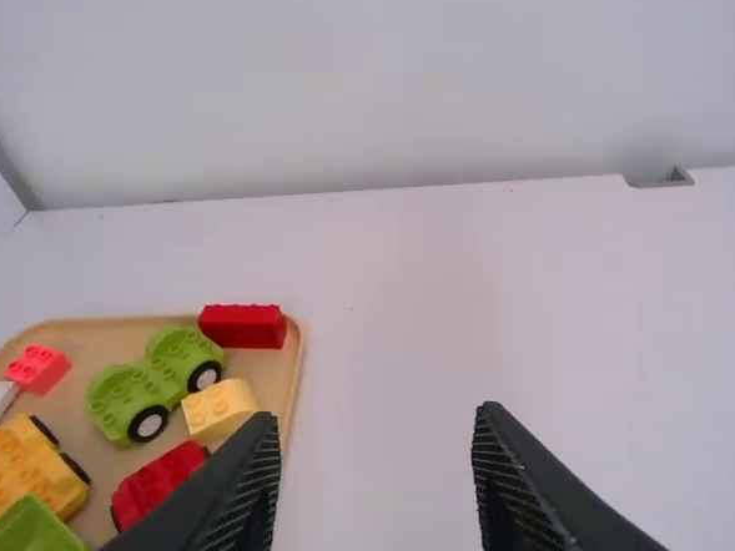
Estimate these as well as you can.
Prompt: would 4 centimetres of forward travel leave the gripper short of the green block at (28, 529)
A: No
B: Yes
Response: B

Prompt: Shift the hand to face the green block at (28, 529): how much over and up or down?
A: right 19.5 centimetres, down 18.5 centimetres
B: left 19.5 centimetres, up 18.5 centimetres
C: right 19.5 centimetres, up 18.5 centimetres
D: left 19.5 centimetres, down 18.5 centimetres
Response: D

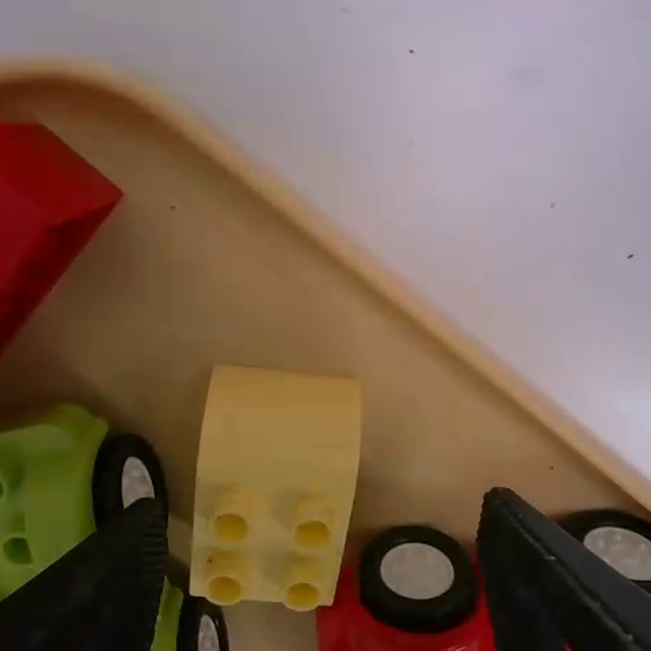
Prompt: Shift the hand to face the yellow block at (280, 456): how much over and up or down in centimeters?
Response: Left 0.9 centimetres, up 0.4 centimetres.

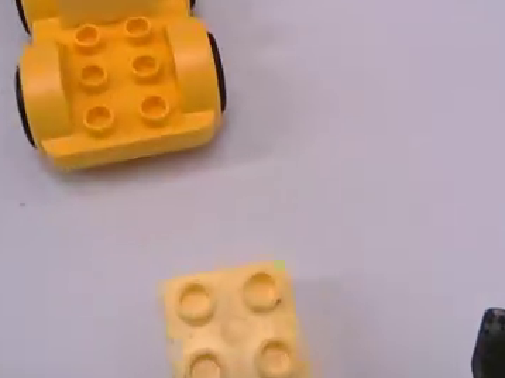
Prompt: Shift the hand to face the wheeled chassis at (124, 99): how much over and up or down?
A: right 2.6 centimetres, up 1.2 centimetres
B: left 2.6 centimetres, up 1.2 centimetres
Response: B

